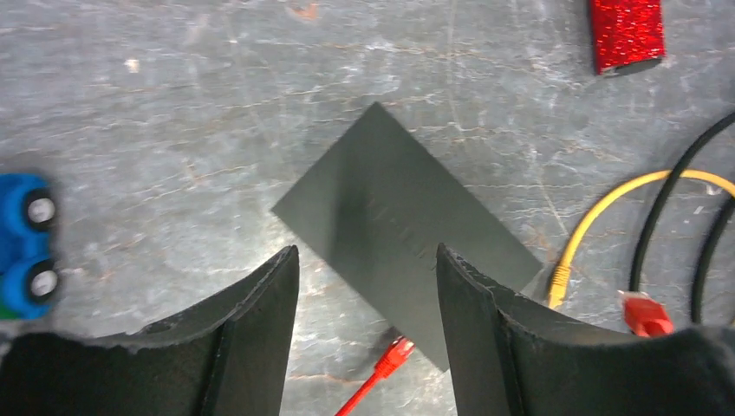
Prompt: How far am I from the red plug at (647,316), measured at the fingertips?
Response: 11.1cm, roughly.

